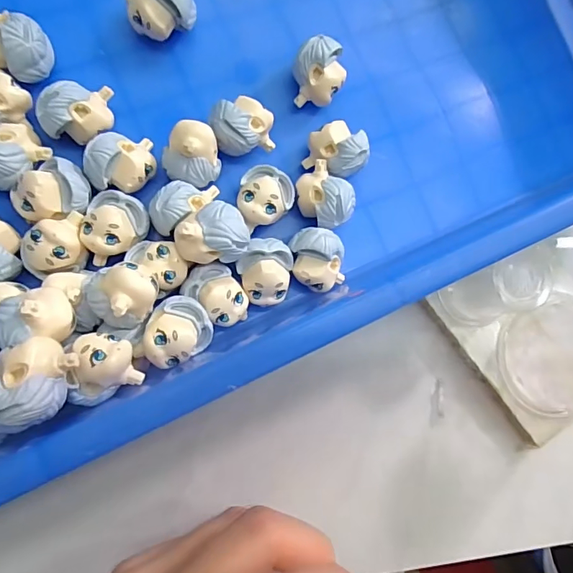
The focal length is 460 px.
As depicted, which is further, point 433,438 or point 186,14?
point 433,438

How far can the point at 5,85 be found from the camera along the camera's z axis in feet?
0.590

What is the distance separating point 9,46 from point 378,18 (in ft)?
0.545

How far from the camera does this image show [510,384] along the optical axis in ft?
0.722

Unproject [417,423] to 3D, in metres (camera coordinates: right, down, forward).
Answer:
(0.063, 0.066, 0.221)

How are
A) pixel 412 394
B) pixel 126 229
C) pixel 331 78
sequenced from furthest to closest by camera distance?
pixel 412 394
pixel 331 78
pixel 126 229

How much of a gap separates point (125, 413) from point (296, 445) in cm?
9.2

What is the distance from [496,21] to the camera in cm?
24.0

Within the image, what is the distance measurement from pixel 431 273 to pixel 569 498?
0.528ft

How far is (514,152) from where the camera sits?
0.771ft

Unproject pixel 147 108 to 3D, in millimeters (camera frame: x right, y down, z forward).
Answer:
(-63, -81, 207)

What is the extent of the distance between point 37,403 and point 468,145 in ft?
0.713

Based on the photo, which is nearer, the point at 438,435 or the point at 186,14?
the point at 186,14

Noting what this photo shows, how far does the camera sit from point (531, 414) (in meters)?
0.220

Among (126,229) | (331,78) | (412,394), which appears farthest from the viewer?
(412,394)

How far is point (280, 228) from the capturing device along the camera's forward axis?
0.207 metres

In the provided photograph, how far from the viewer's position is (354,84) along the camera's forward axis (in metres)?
0.222

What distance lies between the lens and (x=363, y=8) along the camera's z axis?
0.226 metres

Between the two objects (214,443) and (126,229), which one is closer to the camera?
(126,229)

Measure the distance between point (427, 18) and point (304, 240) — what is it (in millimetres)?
139

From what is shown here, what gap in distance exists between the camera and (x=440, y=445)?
0.223 meters

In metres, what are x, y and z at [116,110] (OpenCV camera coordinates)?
(-0.076, -0.079, 0.204)

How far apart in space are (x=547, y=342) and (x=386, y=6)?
0.186m
